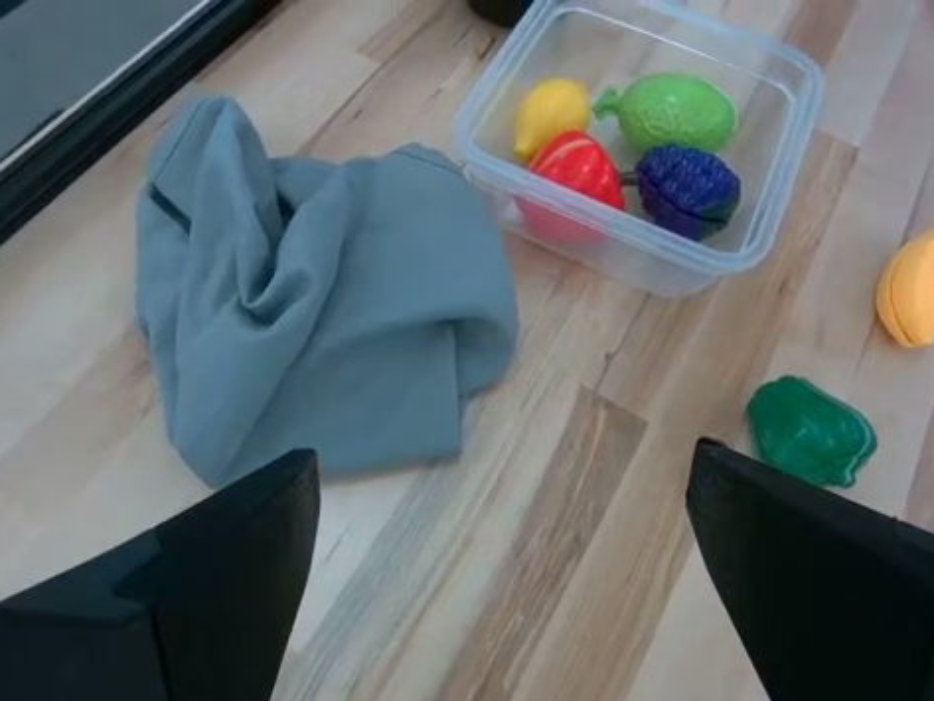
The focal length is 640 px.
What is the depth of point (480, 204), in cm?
33.5
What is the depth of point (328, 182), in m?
0.323
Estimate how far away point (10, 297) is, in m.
0.344
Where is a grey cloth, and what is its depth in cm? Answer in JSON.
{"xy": [326, 309], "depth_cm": 29.6}
